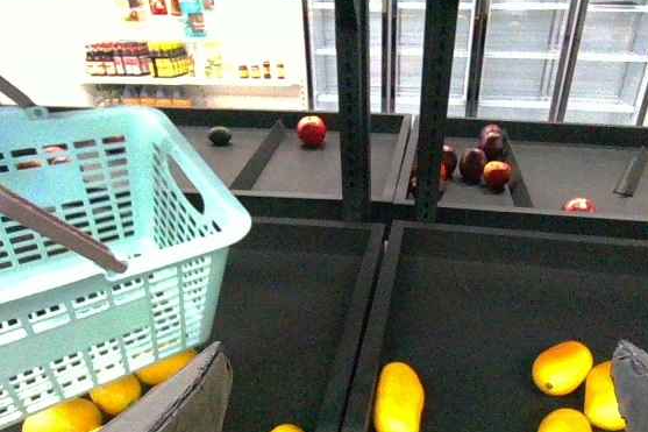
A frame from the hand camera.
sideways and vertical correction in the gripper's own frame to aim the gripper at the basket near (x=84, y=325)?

left: 0.262 meters; down: 0.189 meters

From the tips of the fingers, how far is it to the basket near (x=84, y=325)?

0.402 meters

